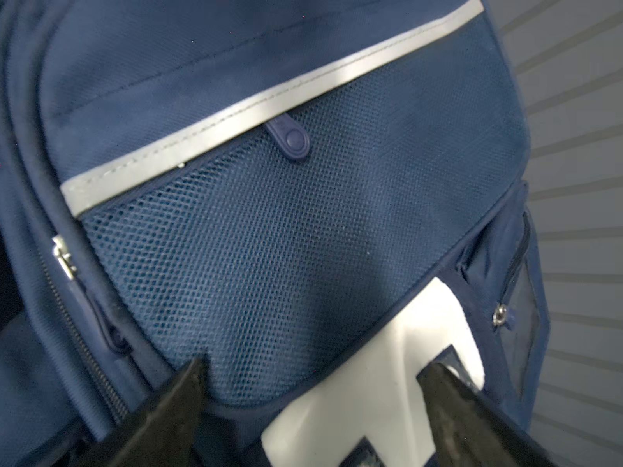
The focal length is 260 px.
Q: The bag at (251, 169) sits on which side of the fingers, left or right?
A: Left.
Q: Robot self-check: advance 0.02 m in gripper direction; still short of the bag? True or false?
A: True.
Q: In the wrist cam, what up/down offset separates the end effector's pointing axis from the bag?
A: 0.060 m up.
